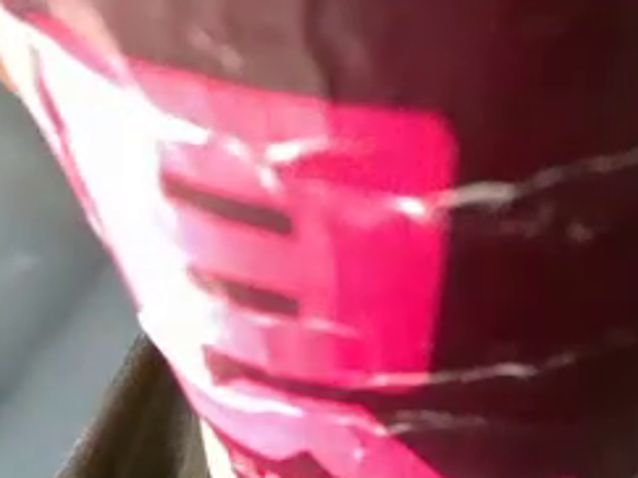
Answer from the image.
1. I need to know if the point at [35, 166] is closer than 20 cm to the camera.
no
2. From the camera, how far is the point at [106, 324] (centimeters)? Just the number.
25.5
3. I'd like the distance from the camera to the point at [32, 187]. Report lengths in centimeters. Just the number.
28.3
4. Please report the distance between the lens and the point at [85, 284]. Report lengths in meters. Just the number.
0.262
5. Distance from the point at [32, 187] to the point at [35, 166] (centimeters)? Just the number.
0.9
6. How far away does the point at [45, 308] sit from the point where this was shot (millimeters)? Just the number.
259
